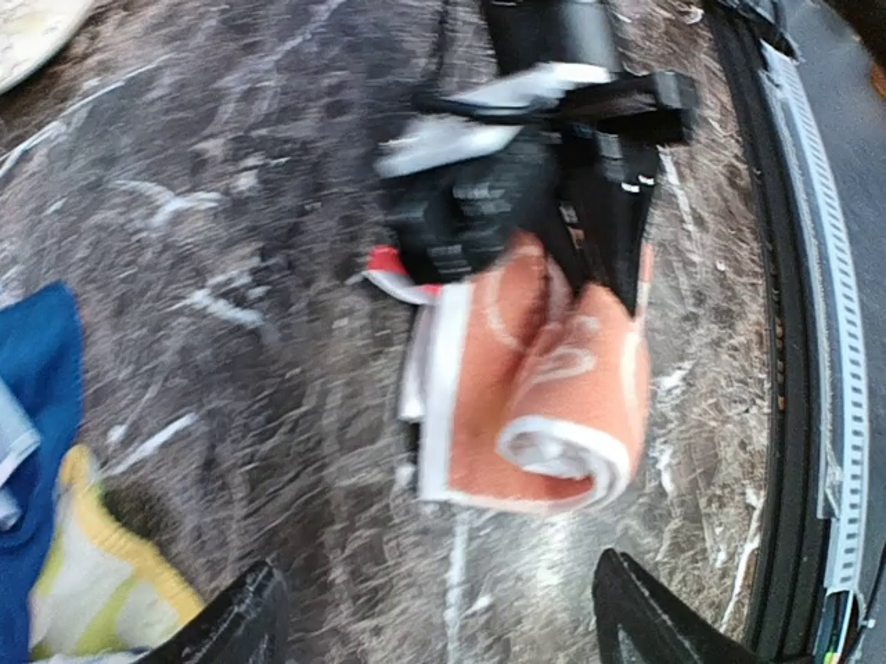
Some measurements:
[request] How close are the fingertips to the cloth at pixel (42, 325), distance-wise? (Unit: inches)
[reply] Approximately 9.1 inches
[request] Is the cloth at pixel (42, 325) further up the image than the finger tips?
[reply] Yes
